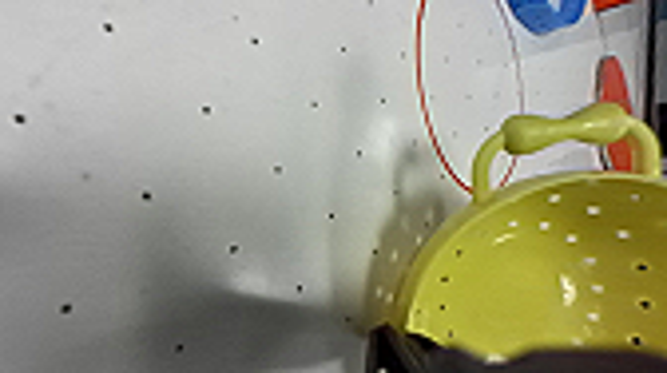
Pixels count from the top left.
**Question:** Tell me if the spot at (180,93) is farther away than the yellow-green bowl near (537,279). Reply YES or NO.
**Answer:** NO

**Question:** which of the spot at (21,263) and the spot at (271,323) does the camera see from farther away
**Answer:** The spot at (271,323)

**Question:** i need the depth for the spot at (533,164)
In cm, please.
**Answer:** 25.9 cm

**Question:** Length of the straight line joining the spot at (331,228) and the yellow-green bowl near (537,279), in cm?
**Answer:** 11.6 cm

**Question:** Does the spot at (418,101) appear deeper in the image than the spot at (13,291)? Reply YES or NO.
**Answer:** YES

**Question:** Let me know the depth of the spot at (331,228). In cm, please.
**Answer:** 12.5 cm

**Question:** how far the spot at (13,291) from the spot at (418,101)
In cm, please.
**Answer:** 14.9 cm

